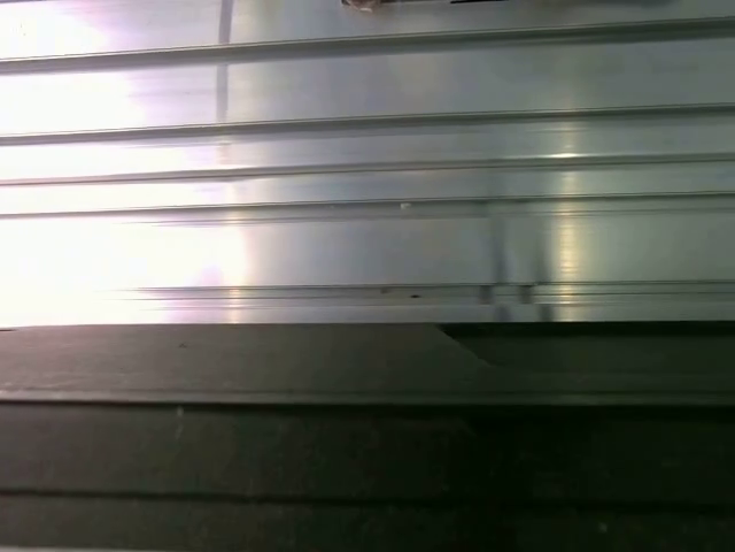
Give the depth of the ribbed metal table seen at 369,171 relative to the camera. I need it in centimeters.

21.0

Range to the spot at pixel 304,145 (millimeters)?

210

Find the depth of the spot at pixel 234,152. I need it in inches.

8.3

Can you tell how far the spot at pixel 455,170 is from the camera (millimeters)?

207

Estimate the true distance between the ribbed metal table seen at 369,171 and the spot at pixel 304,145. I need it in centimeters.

3.2

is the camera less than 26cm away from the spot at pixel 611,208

Yes.

